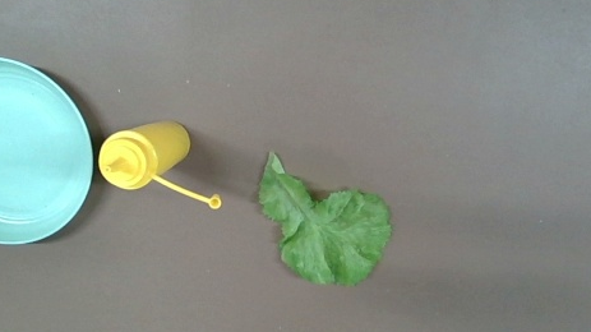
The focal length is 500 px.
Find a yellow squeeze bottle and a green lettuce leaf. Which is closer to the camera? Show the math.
Yellow squeeze bottle: at (134, 158), depth ≈ 38.5 cm
Green lettuce leaf: at (338, 235), depth ≈ 53.9 cm
Compare the depths: 38.5 < 53.9
Answer: yellow squeeze bottle
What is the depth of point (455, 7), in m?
0.496
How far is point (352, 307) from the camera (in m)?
0.567
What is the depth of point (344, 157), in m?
0.531
